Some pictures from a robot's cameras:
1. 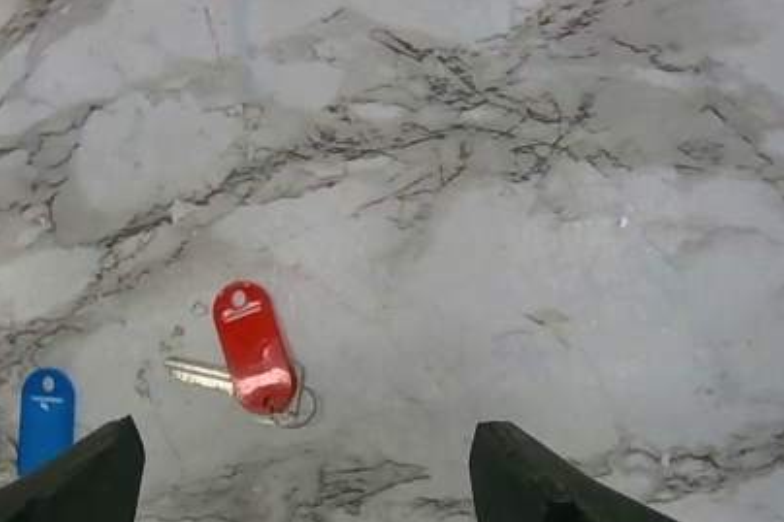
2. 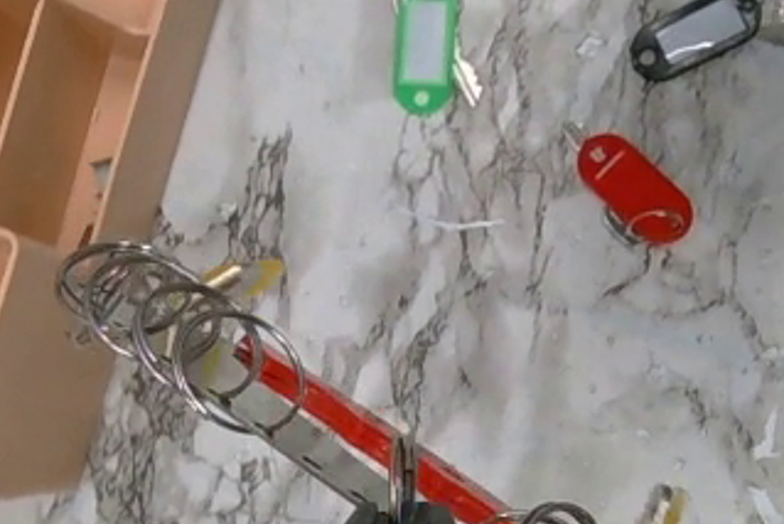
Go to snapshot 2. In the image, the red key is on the right.
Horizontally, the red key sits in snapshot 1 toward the left.
